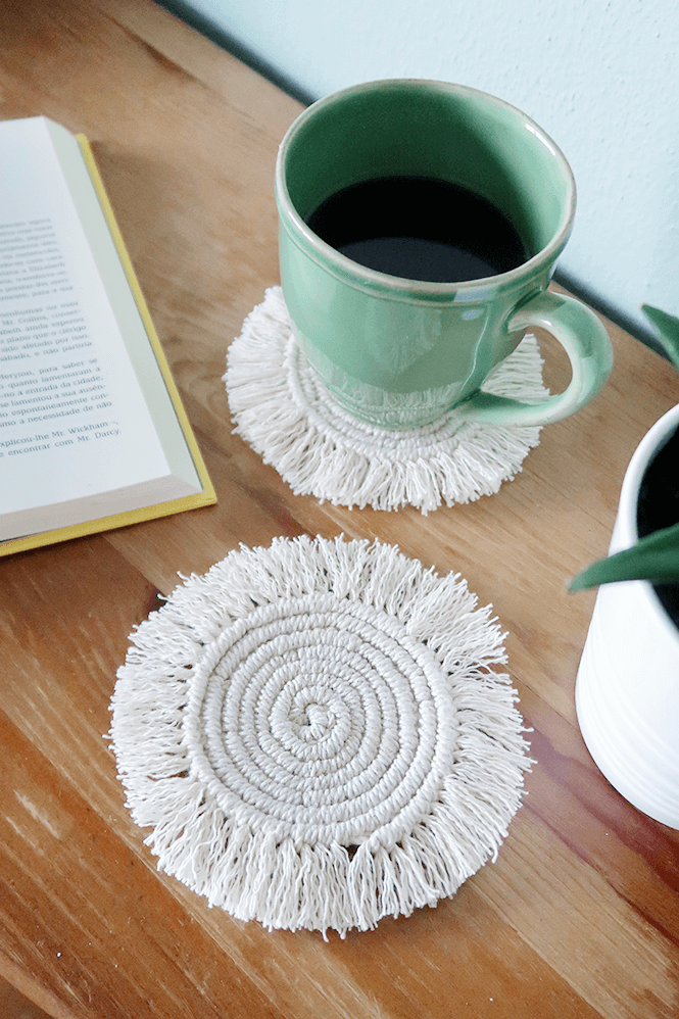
- more distant of the black coffee at (420, 230) / the mug rim at (403, 282): black coffee
- 3D distance between the black coffee at (420, 230) and the mug handle at (578, 351) (cm): 8
- which nearer point (157, 575) or the green ceramic mug at (420, 318): green ceramic mug at (420, 318)
- the mug rim at (403, 282) to the spiral center of coaster at (322, 721) dist (cm): 14
- depth to the macrame coaster at (320, 733) (cm): 39
- the spiral center of coaster at (322, 721) observed depth (cm): 39
- sensor-to-mug handle at (578, 351) distance (cm): 39
- camera-to-point (644, 194) distance (cm): 45
